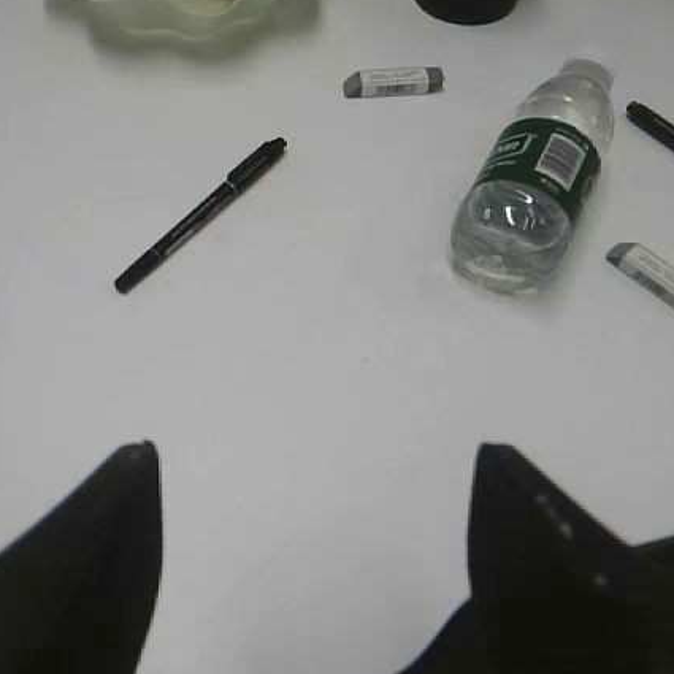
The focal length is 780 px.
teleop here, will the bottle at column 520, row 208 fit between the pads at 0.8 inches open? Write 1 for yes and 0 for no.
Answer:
0
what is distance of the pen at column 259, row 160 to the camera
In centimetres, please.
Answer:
46.8
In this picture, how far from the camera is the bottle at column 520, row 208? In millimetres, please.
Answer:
393
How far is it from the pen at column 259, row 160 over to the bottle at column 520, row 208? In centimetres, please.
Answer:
15.9
